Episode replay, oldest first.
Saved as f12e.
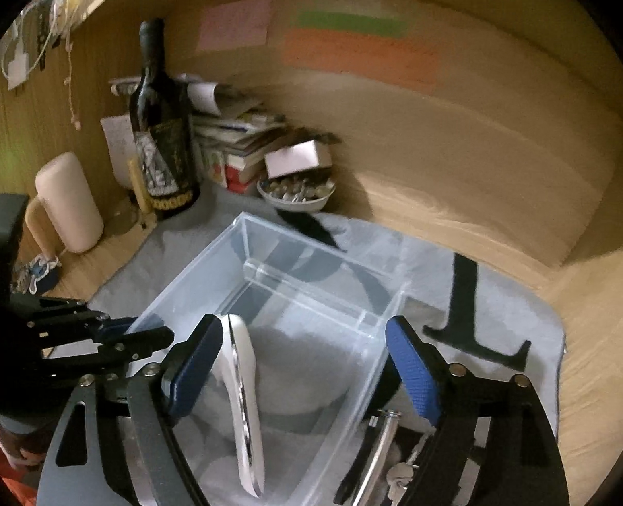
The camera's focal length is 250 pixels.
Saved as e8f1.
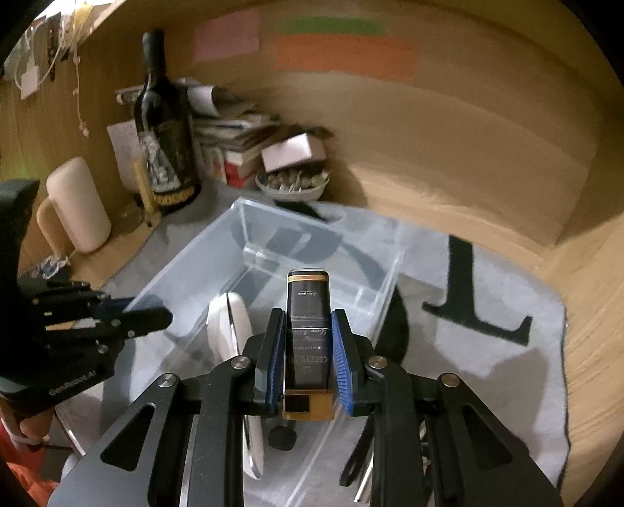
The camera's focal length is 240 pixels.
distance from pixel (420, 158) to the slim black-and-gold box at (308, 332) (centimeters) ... 30.6
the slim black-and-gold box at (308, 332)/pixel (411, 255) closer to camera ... slim black-and-gold box at (308, 332)
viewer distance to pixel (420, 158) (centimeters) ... 29.7
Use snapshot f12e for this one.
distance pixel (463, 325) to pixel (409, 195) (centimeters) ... 19.7
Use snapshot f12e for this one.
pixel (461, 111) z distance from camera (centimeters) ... 23.1
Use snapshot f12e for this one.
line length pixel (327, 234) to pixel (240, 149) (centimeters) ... 15.5
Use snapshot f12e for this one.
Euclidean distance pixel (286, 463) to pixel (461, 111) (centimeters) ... 40.8
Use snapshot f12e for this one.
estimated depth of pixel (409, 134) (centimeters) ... 28.4
